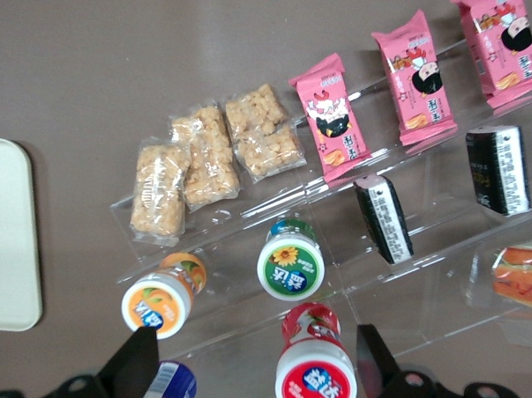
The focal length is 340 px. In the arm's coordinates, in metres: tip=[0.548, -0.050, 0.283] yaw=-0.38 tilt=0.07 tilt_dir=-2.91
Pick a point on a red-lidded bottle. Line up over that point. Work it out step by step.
Red-lidded bottle: at (316, 377)
Spot straight below the gripper: (279, 253)
Error right in the image ≈ 0.028 m
Error up in the image ≈ -0.067 m
Image right, in the arm's axes = (cos(yaw), sin(yaw)) = (cos(-0.38), sin(-0.38)) = (0.929, -0.371)
Image up, in the arm's axes = (-sin(yaw), cos(yaw)) = (0.371, 0.929)
Move = error right × image right + error up × image up = 0.028 × (0.929, -0.371) + (-0.067) × (0.371, 0.929) = (0.001, -0.073) m
Target = tip + move = (0.548, -0.050) + (0.001, -0.073) = (0.549, -0.123) m
Distance to move = √(0.001² + (-0.073)²) = 0.073 m
Lined up before moving (within 0.02 m)? 0.073 ≥ 0.02, so no
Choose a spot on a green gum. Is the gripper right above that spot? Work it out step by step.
Green gum: at (291, 267)
Spot straight below the gripper: (279, 253)
Error right in the image ≈ 0.010 m
Error up in the image ≈ -0.012 m
Image right, in the arm's axes = (cos(yaw), sin(yaw)) = (cos(-0.38), sin(-0.38)) = (0.929, -0.371)
Image up, in the arm's axes = (-sin(yaw), cos(yaw)) = (0.371, 0.929)
Move = error right × image right + error up × image up = 0.010 × (0.929, -0.371) + (-0.012) × (0.371, 0.929) = (0.005, -0.015) m
Target = tip + move = (0.548, -0.050) + (0.005, -0.015) = (0.553, -0.065) m
Distance to move = √(0.005² + (-0.015)²) = 0.016 m
Lined up (within 0.02 m)? 0.016 < 0.02, so yes
